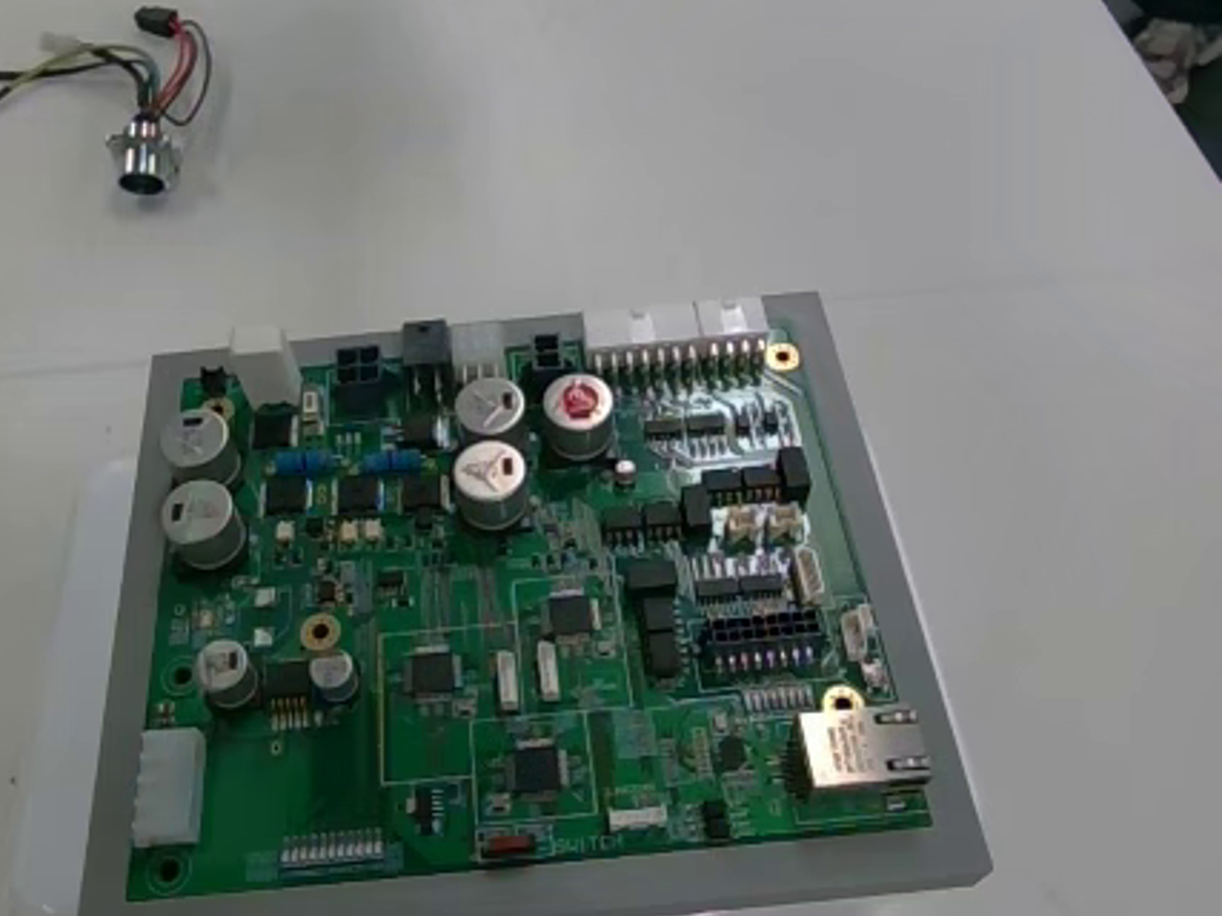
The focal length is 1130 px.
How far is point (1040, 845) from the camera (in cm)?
36.3
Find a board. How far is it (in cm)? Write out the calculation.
Pixel: (384, 668)
Edge pixels: (156, 625), (857, 560)
Apparent size = √((857 − 156)² + (625 − 560)²) = 704 px
Real size ≈ 17.3 cm
Distance = focal length × real size / apparent size = 1130 × 17.3 / 704 = 27.8 cm
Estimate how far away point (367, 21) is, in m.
0.662
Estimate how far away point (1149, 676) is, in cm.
39.5
